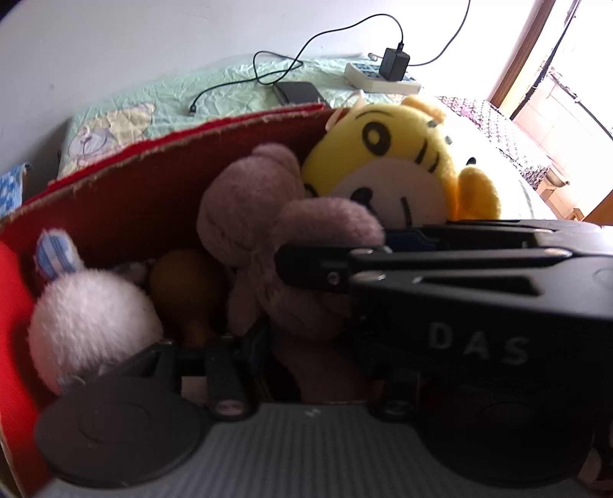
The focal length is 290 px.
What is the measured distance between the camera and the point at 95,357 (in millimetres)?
88

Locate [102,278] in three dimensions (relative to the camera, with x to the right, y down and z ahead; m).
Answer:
(-0.101, 0.010, 0.107)

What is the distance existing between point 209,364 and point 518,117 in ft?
9.863

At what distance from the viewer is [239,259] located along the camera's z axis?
0.453 feet

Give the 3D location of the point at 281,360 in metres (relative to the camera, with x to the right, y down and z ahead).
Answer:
(-0.015, 0.046, 0.121)

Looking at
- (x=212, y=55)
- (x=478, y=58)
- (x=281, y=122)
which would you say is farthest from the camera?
(x=478, y=58)

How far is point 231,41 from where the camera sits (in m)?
0.406

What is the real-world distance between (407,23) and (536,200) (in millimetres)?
572

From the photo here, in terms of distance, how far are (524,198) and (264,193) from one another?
51.9 cm

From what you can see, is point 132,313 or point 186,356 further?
point 132,313

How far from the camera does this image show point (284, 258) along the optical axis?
0.112 m

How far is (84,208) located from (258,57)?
19.95 inches

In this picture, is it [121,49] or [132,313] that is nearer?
[132,313]

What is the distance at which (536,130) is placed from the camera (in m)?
1.850

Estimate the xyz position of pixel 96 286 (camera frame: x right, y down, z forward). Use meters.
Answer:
(-0.099, 0.013, 0.101)

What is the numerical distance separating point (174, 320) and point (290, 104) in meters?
0.360

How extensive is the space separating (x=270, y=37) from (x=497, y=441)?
24.46 inches

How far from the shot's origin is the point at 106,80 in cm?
34.1

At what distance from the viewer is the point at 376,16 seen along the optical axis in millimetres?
498

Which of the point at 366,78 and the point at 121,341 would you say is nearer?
the point at 121,341

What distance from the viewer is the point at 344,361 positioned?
117mm

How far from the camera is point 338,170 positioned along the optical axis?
0.486ft

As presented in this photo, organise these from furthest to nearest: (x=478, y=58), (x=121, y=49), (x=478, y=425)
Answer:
(x=478, y=58) → (x=121, y=49) → (x=478, y=425)
